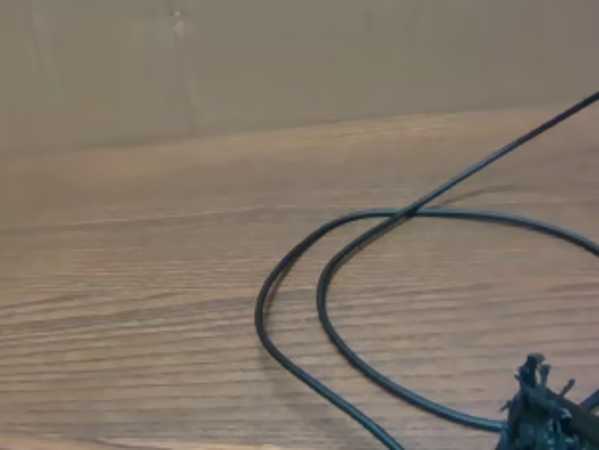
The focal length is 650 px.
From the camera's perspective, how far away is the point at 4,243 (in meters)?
0.50

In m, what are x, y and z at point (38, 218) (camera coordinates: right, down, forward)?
(-0.224, -0.005, 0.531)

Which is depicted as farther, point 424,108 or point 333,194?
point 424,108

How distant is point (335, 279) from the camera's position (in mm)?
422

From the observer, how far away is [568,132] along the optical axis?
552 millimetres

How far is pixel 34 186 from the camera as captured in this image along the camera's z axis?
1.926ft

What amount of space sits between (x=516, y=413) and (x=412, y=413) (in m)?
0.23

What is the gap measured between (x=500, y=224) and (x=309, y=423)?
206mm

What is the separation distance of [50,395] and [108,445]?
55 millimetres

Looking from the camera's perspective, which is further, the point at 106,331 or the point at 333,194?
the point at 333,194

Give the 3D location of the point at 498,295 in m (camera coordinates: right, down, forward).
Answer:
(0.111, 0.039, 0.393)

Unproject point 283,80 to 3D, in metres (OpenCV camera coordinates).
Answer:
(-0.016, -0.137, 0.611)

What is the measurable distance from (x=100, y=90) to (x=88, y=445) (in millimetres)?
404

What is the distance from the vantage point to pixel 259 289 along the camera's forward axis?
41.8 centimetres

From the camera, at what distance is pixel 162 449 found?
0.32 meters

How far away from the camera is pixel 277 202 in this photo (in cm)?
51.0

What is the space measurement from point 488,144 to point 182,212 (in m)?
0.26

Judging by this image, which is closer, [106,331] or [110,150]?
[106,331]

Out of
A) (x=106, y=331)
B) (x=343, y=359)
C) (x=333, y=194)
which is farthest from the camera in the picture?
(x=333, y=194)

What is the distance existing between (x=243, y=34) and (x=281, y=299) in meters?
0.29

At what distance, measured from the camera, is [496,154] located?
53.2 cm

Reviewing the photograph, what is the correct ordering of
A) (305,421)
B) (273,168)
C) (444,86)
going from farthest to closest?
(444,86) → (273,168) → (305,421)

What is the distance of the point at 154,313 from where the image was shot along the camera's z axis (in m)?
0.41
